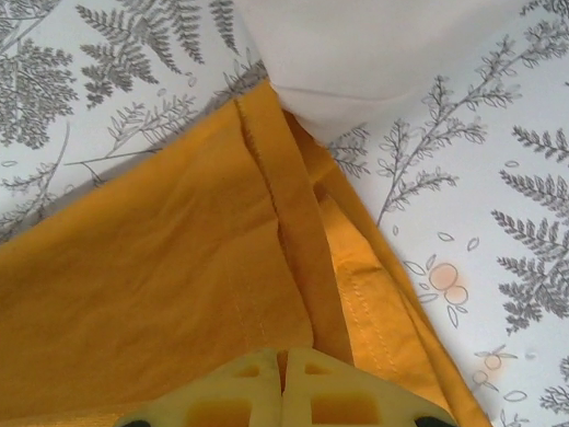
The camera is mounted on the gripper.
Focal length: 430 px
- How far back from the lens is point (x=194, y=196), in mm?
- Close to 198 mm.
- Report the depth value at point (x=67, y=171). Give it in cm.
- That's 22.1 cm.
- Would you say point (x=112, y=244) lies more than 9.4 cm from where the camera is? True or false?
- True.
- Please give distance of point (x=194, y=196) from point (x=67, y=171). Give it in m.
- Best guess: 0.077 m.
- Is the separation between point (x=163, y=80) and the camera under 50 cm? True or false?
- True.
